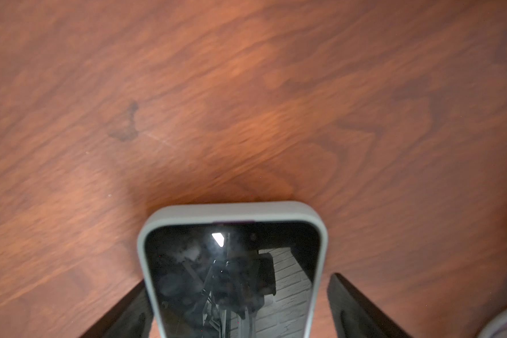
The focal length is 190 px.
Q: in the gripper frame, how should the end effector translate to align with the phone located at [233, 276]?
left by 0.5 centimeters, then up by 1.4 centimeters

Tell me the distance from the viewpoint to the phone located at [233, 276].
8.2 centimeters

